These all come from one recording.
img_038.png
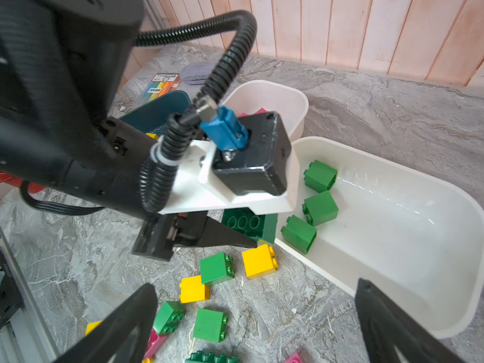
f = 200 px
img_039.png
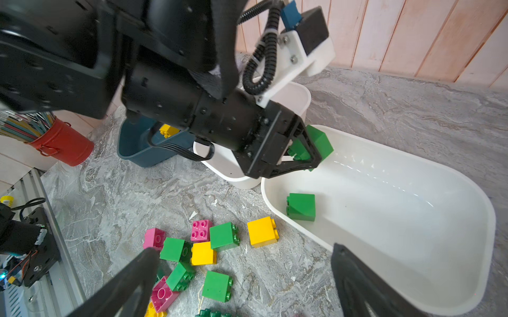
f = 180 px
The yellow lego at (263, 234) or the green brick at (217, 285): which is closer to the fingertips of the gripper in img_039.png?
The yellow lego.
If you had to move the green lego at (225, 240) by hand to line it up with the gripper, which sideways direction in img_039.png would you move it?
Right.
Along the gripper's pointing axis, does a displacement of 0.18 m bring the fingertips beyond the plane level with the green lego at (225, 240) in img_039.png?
Yes.
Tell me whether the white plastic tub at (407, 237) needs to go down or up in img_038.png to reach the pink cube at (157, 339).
Down.
